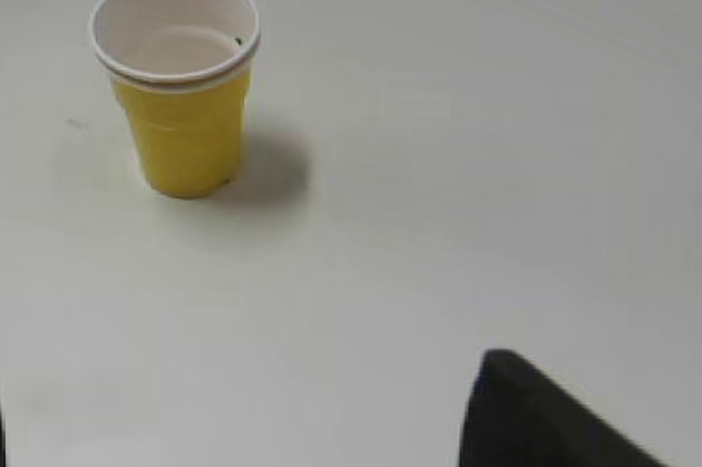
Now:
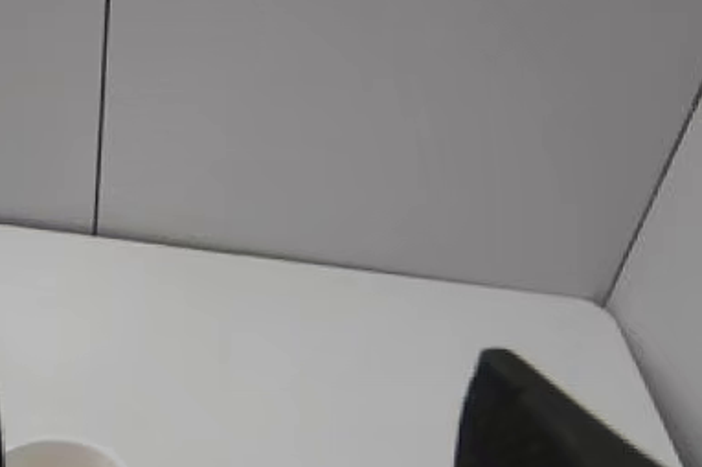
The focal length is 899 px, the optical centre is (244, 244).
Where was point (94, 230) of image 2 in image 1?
out of view
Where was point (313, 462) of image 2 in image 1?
[428, 14]
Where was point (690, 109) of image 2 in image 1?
out of view
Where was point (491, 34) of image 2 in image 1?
out of view
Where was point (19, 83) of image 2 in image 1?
out of view
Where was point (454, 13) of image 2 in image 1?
out of view
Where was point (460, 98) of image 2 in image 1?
out of view
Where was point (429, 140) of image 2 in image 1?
out of view
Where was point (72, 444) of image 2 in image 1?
out of view
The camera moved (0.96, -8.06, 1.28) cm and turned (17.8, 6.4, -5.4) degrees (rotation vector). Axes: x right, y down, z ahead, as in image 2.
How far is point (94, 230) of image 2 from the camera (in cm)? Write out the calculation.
In image 1: out of view, so can't triangulate
Depth ≈ 66.9 cm
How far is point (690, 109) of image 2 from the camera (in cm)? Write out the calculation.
In image 1: out of view, so can't triangulate
Depth ≈ 59.7 cm
